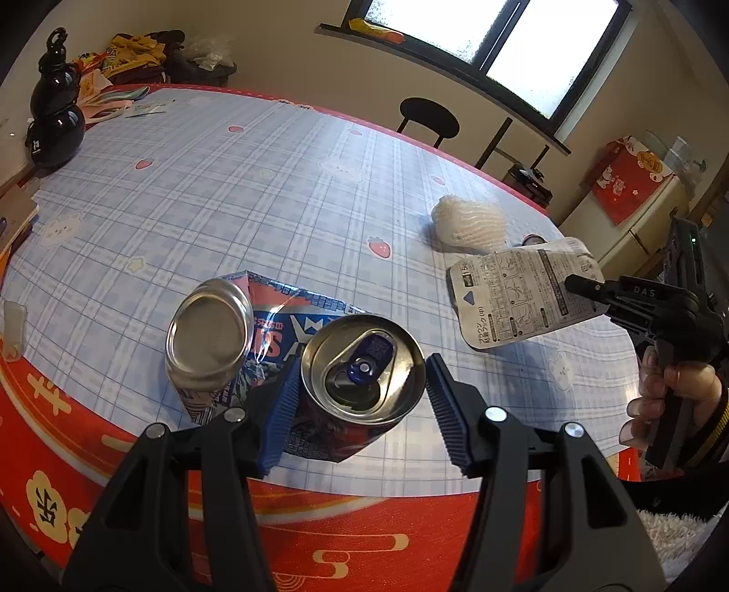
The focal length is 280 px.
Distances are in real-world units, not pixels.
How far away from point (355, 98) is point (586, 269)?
125.2 centimetres

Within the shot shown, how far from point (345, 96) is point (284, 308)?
4.281ft

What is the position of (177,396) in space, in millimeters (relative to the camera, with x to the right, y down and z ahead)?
(-122, 68, 144)

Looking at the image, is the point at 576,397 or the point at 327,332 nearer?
the point at 327,332

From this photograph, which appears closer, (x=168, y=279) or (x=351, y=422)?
(x=351, y=422)

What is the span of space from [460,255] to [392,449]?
25.1 centimetres

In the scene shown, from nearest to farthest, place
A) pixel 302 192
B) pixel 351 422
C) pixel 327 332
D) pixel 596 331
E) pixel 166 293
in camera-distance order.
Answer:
pixel 351 422, pixel 327 332, pixel 166 293, pixel 302 192, pixel 596 331

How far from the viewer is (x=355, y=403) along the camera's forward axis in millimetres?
104

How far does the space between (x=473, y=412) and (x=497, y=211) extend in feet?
1.141

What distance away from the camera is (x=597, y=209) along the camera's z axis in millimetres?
1276

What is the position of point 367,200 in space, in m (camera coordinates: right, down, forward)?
(0.004, -0.115, 0.340)

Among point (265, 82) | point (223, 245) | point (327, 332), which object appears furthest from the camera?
point (265, 82)

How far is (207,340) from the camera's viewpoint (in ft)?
0.366

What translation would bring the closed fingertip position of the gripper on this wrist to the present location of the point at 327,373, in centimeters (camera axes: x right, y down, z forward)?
(-1.5, -0.2, -2.0)

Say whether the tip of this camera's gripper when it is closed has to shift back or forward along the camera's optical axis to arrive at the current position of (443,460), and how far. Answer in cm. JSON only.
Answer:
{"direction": "forward", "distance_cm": 5.0}

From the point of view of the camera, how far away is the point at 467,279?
29.2 cm

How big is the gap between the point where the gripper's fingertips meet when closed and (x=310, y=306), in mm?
40

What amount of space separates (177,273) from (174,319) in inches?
3.94

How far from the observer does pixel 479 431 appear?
0.234 ft

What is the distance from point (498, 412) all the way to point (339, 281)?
190 mm

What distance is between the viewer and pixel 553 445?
0.061m

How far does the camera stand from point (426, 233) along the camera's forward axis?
0.342 meters

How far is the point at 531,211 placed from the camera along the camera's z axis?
0.593 metres

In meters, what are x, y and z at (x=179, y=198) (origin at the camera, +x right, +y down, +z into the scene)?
(-0.194, -0.099, 0.237)

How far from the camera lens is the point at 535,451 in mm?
60

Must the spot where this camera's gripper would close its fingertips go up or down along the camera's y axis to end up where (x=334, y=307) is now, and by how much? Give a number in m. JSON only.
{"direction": "up", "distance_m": 0.027}

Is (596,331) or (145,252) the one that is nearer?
(145,252)
